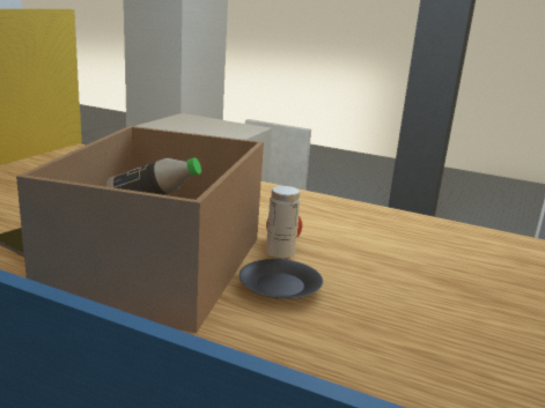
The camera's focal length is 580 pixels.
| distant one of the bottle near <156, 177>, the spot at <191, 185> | the spot at <191, 185> |
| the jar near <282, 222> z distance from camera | 115 cm |
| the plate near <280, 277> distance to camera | 110 cm |
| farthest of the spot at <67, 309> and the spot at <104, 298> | the spot at <104, 298> |
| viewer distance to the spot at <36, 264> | 93 cm |
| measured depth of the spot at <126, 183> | 104 cm |
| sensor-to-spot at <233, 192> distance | 101 cm |
